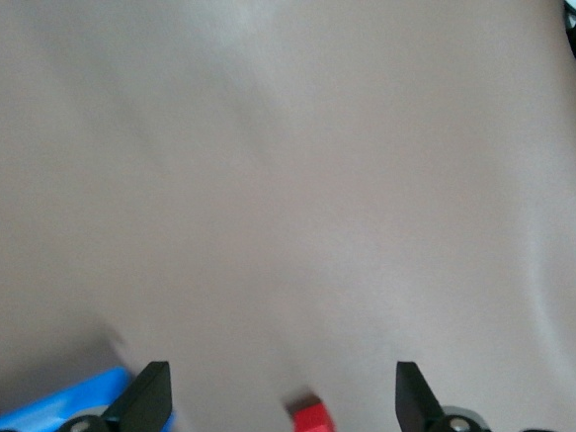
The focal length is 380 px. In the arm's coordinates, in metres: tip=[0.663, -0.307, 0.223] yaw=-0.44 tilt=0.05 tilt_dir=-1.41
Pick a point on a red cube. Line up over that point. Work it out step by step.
Red cube: at (313, 431)
Where the gripper would land: (291, 274)
Gap right in the picture ≈ 0.019 m
Gap up in the picture ≈ -0.157 m
Picture right, in the arm's axes = (cos(yaw), sin(yaw)) = (cos(-0.44), sin(-0.44)) = (0.905, -0.426)
Picture up, in the arm's axes = (-sin(yaw), cos(yaw)) = (0.426, 0.905)
Move = gap right * picture right + gap up * picture up = 0.019 * (0.905, -0.426) + (-0.157) * (0.426, 0.905) = (-0.050, -0.150) m
Goal = tip + move = (0.663, -0.307) + (-0.050, -0.150) = (0.613, -0.457) m
Distance to move = sqrt((-0.050)^2 + (-0.150)^2) = 0.158 m
Lined up before moving (within 0.02 m)? 0.158 >= 0.02, so no
